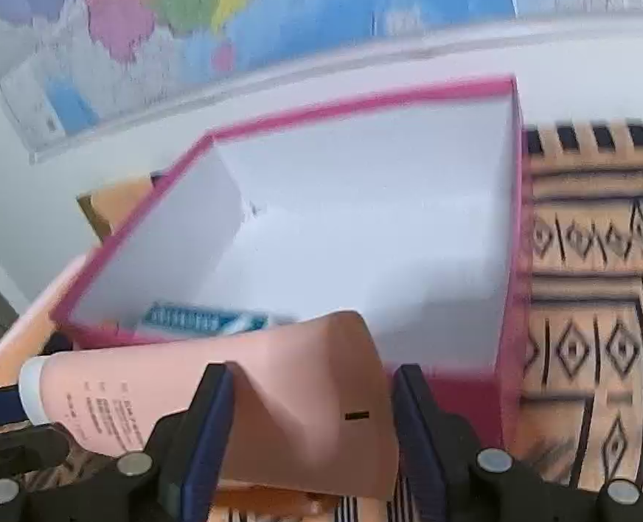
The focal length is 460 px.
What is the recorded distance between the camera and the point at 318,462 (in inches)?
4.53

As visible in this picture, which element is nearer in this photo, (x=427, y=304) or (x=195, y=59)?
(x=427, y=304)

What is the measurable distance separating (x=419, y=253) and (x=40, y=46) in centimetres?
58.3

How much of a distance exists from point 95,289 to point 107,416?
200mm

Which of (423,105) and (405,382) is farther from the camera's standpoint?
(423,105)

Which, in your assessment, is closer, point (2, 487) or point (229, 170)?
point (2, 487)

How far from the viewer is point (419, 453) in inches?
3.41

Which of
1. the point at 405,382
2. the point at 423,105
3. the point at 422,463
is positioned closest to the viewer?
the point at 422,463

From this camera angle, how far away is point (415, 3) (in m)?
0.311

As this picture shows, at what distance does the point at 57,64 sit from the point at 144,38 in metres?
0.195

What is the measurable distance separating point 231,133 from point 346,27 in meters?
0.149

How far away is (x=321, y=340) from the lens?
0.395ft

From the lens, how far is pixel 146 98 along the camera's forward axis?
1.625 ft

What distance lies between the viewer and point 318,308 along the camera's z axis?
346 millimetres

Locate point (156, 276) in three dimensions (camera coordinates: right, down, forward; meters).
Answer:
(-0.142, 0.013, 0.374)

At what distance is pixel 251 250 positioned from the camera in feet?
1.435

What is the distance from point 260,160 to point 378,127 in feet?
0.418

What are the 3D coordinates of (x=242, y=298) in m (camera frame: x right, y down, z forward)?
(-0.068, 0.032, 0.388)

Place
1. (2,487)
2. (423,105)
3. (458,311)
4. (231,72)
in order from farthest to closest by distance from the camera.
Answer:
(231,72) → (423,105) → (458,311) → (2,487)

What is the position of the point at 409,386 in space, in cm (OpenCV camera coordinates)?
(2.2, 3.1, 10.6)

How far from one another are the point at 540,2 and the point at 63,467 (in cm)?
52.0

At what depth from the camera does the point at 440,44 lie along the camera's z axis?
327mm

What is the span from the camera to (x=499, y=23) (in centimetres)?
29.5
